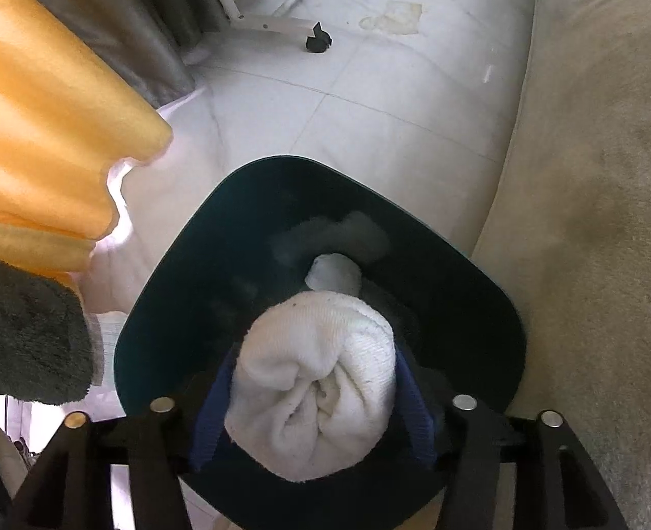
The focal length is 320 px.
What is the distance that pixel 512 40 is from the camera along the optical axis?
464 mm

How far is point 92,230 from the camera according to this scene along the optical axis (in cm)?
49.6

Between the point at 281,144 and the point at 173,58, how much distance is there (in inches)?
11.25

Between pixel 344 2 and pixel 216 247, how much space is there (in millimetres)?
681

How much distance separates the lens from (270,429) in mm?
92

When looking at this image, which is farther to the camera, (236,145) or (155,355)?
(236,145)

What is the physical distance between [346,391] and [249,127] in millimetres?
527

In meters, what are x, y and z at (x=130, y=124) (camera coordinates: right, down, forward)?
(-0.342, -0.247, 0.434)

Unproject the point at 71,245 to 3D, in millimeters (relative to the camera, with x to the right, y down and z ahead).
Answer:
(-495, -37, 467)

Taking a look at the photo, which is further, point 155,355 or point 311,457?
point 155,355

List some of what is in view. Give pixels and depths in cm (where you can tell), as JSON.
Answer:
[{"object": "wheeled rack", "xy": [294, 25], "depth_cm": 47.2}, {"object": "small white wad", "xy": [335, 274], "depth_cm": 40.1}, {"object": "dark teal trash bin", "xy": [493, 325], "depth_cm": 16.8}, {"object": "rolled white sock", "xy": [314, 386], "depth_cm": 10.0}, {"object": "orange curtain", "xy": [7, 130]}]

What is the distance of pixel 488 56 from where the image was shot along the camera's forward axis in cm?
46.7

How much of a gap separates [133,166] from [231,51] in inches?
13.12

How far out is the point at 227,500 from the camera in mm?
157

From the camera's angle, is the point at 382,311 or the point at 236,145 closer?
the point at 382,311

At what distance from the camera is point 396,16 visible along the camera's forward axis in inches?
20.18

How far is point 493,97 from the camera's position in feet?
1.486

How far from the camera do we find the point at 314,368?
9.4 centimetres
